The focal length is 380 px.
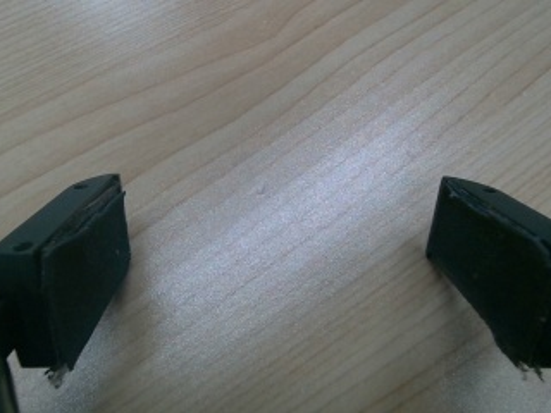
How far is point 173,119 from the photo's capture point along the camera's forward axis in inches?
4.69

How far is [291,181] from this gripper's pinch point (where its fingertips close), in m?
0.010

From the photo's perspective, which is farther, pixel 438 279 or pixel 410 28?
pixel 410 28

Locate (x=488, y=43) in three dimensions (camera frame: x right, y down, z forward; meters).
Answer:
(0.079, -0.061, 0.142)

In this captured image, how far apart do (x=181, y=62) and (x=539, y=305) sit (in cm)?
12.1

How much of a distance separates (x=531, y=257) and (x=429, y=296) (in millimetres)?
39

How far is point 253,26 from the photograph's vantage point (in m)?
0.138

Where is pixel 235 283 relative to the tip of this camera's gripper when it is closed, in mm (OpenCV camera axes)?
(-15, 19, -12)

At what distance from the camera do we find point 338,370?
0.094 metres

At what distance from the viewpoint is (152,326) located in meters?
0.094

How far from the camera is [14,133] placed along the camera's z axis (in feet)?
0.371

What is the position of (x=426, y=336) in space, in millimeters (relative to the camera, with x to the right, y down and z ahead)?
(39, 34, 99)

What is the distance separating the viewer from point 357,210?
0.111 metres

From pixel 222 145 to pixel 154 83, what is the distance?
0.034 meters

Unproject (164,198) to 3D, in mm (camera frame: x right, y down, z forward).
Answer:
(-33, -2, 108)

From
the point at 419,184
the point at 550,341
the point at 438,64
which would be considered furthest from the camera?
the point at 438,64

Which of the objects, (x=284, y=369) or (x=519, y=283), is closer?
(x=519, y=283)

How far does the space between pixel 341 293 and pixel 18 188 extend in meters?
0.098

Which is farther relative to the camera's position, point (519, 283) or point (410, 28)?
point (410, 28)

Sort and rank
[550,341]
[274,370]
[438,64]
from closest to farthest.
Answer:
[550,341] < [274,370] < [438,64]

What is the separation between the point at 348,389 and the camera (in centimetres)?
9.2

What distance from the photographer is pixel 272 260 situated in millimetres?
103

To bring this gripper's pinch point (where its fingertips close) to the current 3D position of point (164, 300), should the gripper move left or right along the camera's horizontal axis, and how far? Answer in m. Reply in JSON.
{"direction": "left", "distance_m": 0.033}

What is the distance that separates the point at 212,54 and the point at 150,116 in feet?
0.108

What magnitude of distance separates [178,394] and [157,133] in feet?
0.248

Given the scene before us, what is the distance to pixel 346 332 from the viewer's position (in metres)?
0.097

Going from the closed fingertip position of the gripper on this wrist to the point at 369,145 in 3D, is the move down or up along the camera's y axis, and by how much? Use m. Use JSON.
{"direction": "up", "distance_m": 0.021}
